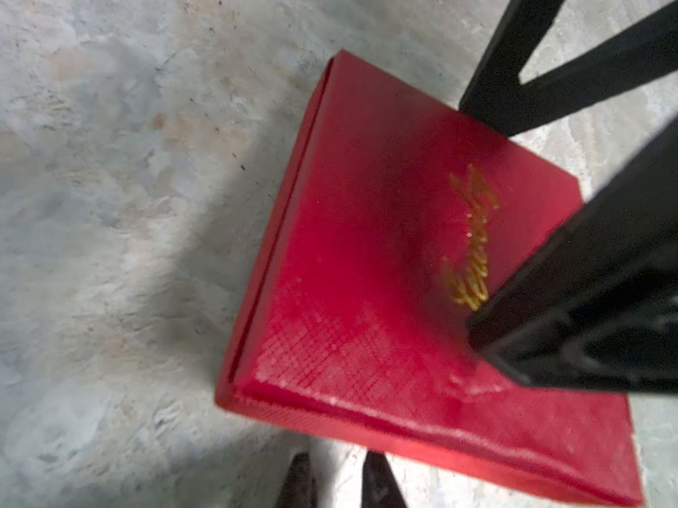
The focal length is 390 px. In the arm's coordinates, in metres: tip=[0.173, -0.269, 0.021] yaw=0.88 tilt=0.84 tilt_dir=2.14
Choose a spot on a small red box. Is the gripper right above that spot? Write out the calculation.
Small red box: at (369, 322)
Where the gripper would land: (320, 453)
Error right in the picture ≈ -0.003 m
Error up in the picture ≈ 0.029 m
Picture right, in the arm's axes = (cos(yaw), sin(yaw)) = (cos(0.88), sin(0.88)) = (0.637, 0.771)
Picture up, in the arm's axes = (-sin(yaw), cos(yaw)) = (-0.771, 0.637)
Move = error right × picture right + error up × picture up = -0.003 × (0.637, 0.771) + 0.029 × (-0.771, 0.637) = (-0.024, 0.016) m
Goal = tip + move = (0.173, -0.269) + (-0.024, 0.016) = (0.149, -0.253) m
Distance to move = √((-0.024)² + 0.016²) = 0.029 m
Lined up (within 0.02 m)? 0.029 ≥ 0.02, so no
